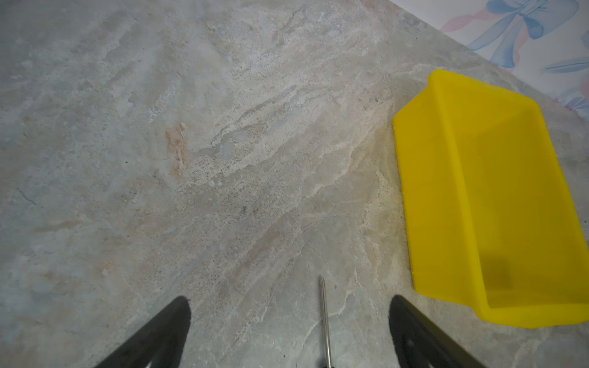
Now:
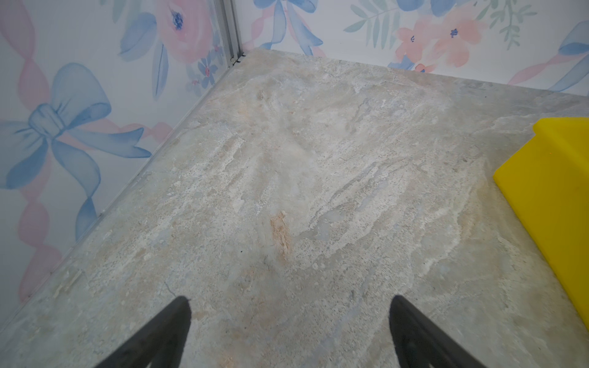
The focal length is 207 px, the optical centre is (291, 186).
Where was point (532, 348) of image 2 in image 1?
[368, 248]
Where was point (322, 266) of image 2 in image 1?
[219, 183]
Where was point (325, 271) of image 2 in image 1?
[221, 188]
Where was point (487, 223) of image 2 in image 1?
[373, 159]
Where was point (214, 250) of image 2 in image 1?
[89, 157]
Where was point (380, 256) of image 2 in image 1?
[277, 179]
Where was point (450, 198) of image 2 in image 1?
[352, 134]
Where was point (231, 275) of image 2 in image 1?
[112, 186]
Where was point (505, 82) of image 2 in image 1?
[439, 27]
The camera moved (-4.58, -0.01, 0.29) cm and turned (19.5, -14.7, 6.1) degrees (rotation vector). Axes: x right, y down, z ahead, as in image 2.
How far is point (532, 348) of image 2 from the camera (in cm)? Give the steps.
Same point in image 1: (368, 248)
Lens distortion: small, but non-square pixels can throw off triangulation
Depth ~ 17.0 cm
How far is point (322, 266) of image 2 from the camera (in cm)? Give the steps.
Same point in image 1: (219, 183)
Lens distortion: small
With the camera's turn undone = (219, 183) rotated by (-19.5, 14.7, -6.1) degrees = (277, 259)
Shift in x = 277 - 322 = -45 px
Pixels from centre = 277 - 291 = -14 px
Depth = (focal length * move right - pixels from centre * move ahead) / shift = (207 * (-4.58) - (-14) * 0.29) / (-45) = (-948.06 - (-4.06)) / (-45) = -944 / (-45) = 21.0 cm
